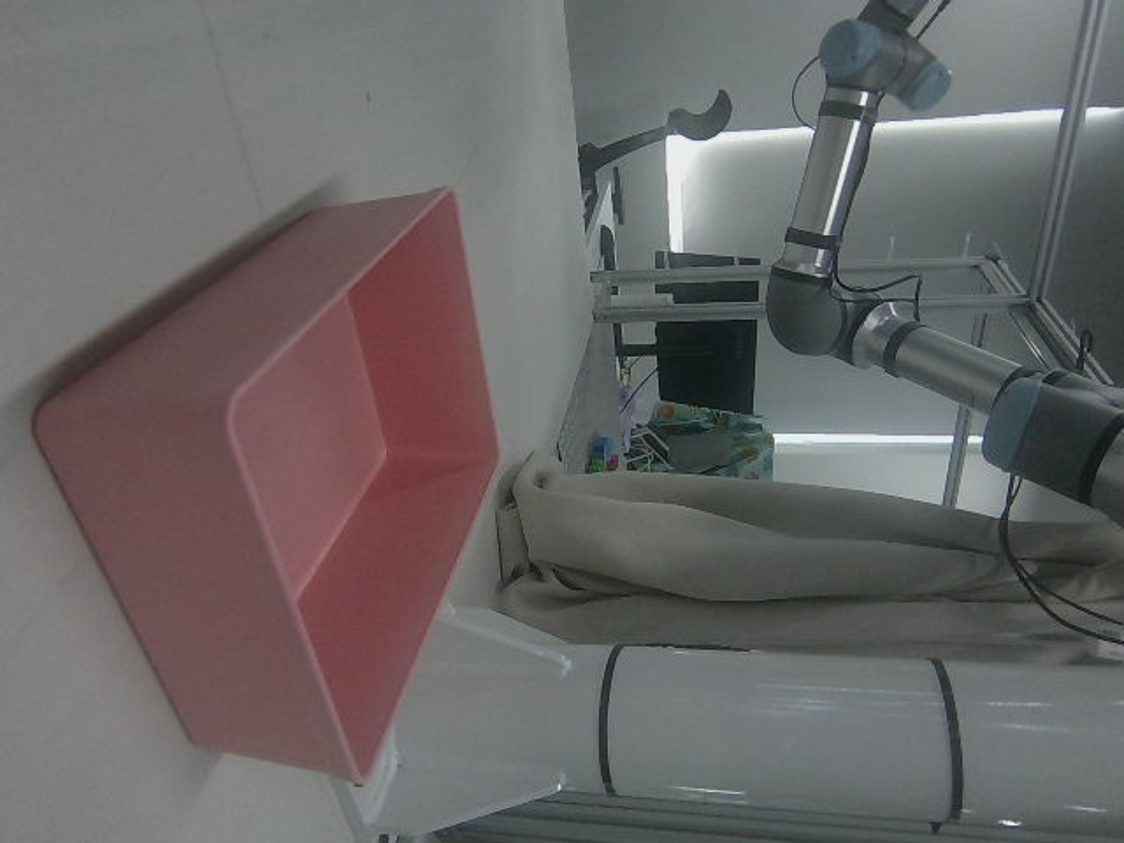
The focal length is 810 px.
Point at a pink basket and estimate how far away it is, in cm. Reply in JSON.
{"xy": [274, 464], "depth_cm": 53.8}
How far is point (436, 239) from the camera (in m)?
0.602
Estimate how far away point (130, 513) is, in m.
0.359
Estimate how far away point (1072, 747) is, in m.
0.580
